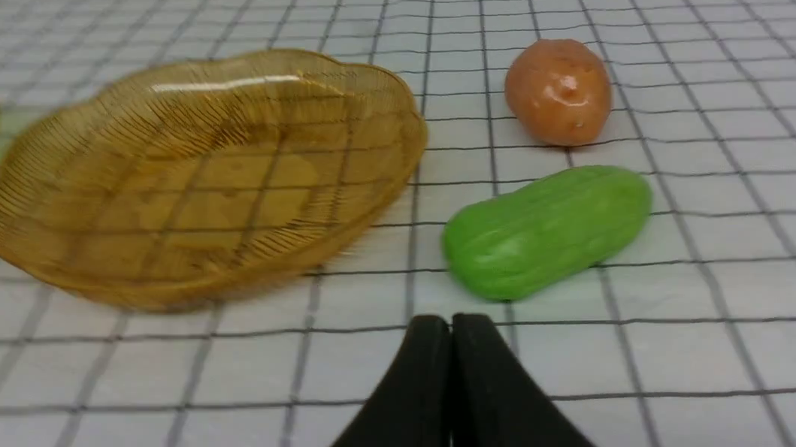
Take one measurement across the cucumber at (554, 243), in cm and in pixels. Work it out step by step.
True size: about 5.1 cm
Edge pixels: (532, 182), (567, 277)
Size in the image = sqrt((567 - 532)^2 + (277 - 182)^2) = 101 px
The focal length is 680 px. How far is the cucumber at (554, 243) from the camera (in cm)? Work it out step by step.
Depth = focal length * true size / size in the image = 680 * 5.1 / 101 = 34.3 cm
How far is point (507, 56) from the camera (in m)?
0.567
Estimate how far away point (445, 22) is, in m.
0.639
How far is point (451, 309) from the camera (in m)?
0.329
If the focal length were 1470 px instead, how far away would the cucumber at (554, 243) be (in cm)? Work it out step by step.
Depth = focal length * true size / size in the image = 1470 * 5.1 / 101 = 74.2 cm
